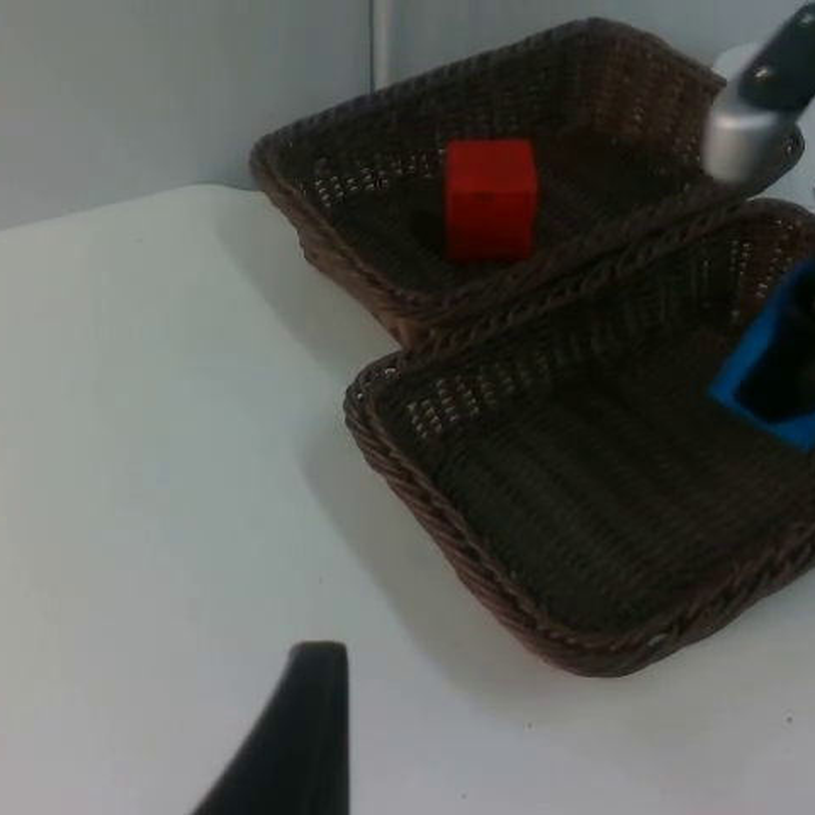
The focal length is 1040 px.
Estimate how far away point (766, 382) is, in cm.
43.1
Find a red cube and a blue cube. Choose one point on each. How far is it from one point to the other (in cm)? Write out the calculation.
Red cube: at (489, 199), depth ≈ 58.9 cm
Blue cube: at (803, 427), depth ≈ 44.7 cm
Difference in the image plane ≈ 17.1 cm
Depth difference = 58.9 - 44.7 = 14.2 cm
Total distance = sqrt(difference in the image plane^2 + depth difference^2) = sqrt(17.1^2 + 14.2^2) = 22.2 cm
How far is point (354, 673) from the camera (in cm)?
47.3
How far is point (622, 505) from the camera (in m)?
0.51
